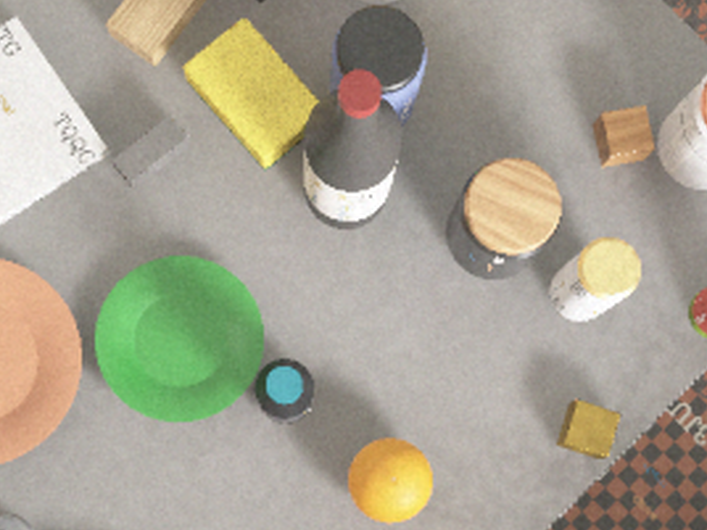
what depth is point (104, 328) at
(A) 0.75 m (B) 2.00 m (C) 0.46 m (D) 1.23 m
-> (D)
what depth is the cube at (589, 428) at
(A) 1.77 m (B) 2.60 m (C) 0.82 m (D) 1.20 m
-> (D)
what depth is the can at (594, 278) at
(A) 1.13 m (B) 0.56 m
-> (A)
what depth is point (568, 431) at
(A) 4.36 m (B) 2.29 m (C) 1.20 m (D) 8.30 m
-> (C)
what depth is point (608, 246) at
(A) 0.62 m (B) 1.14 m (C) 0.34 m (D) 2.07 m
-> (B)
